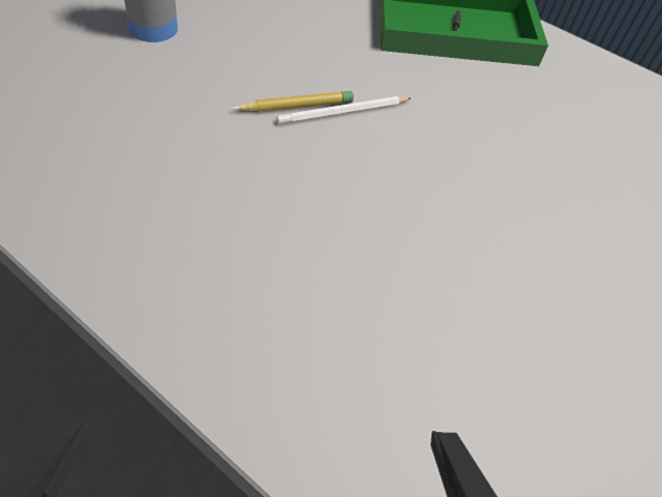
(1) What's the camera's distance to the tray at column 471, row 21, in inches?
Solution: Roughly 23.3 in
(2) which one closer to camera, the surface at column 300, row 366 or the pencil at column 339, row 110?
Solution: The surface at column 300, row 366
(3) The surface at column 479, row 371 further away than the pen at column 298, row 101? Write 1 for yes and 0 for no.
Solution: 0
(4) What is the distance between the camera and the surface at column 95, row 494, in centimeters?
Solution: Roughly 98.2 cm
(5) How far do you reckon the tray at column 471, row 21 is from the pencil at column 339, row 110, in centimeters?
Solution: Roughly 20.0 cm
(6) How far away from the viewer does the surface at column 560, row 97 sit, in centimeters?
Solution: Roughly 53.5 cm
